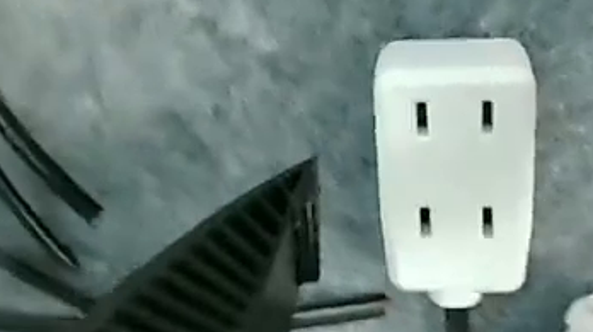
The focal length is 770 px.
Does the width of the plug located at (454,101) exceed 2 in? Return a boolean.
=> False
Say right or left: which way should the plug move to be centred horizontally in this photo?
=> left
